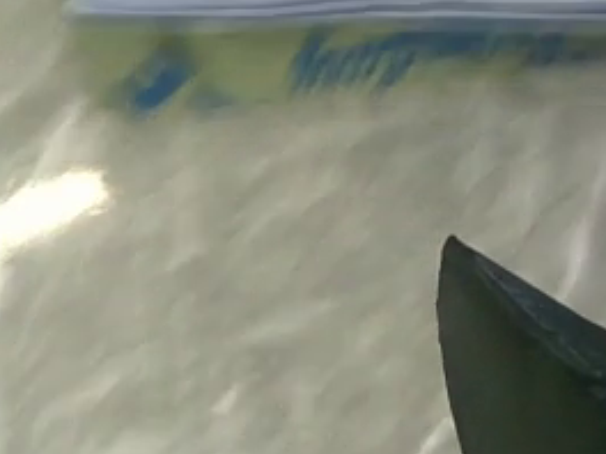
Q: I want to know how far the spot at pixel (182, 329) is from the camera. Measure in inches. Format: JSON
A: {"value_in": 13.7}
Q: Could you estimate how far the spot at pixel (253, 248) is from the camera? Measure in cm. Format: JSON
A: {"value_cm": 34.3}
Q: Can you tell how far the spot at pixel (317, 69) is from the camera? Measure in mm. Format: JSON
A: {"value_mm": 308}
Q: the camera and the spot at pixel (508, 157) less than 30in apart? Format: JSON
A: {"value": true}
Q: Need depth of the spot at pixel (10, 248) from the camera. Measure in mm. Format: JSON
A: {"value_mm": 344}
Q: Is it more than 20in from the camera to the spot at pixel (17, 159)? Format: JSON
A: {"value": false}
